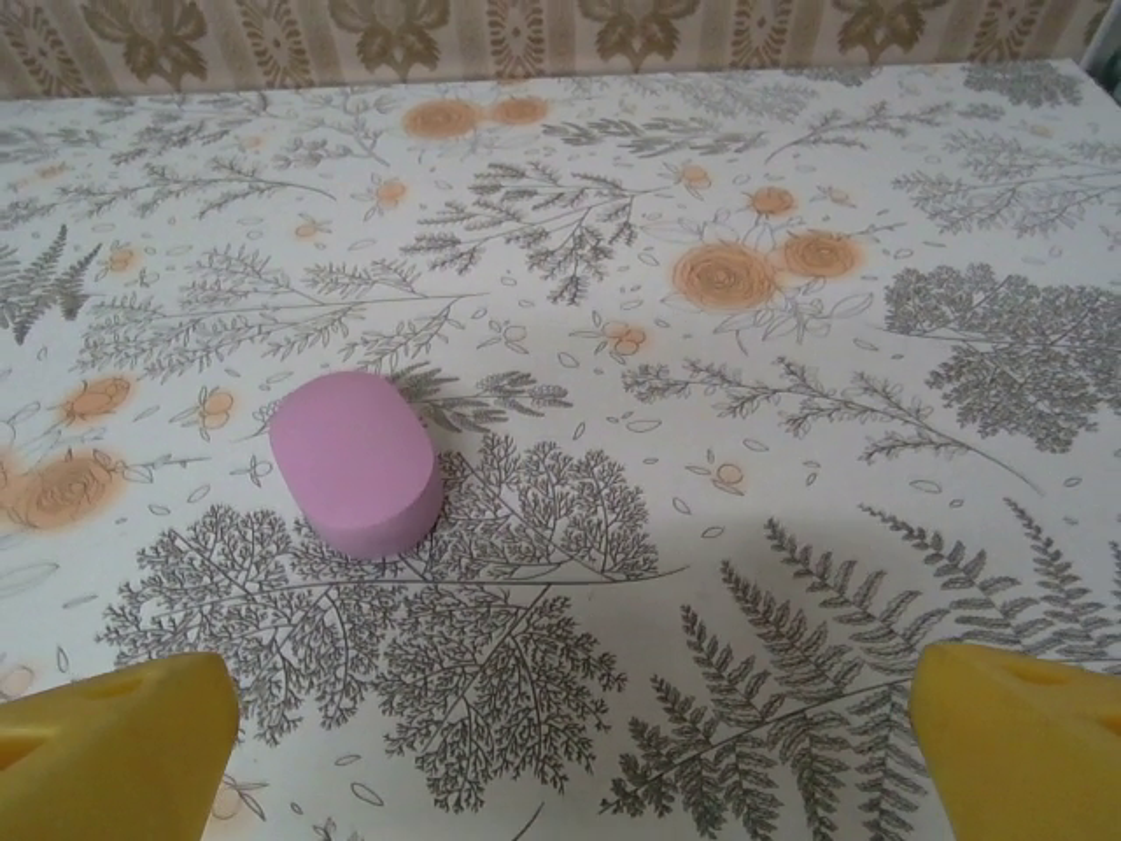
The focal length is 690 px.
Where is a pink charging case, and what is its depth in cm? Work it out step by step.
Location: (352, 447)
Opposite edges: (294, 499), (424, 430)
Size in the image = sqrt((424 - 294)^2 + (499 - 430)^2) = 147 px
Actual size: about 3.9 cm
Distance from the camera = focal length * actual size / size in the image = 690 * 3.9 / 147 = 18.3 cm
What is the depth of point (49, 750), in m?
0.066
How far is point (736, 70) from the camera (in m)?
0.414
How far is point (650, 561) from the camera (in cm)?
19.5
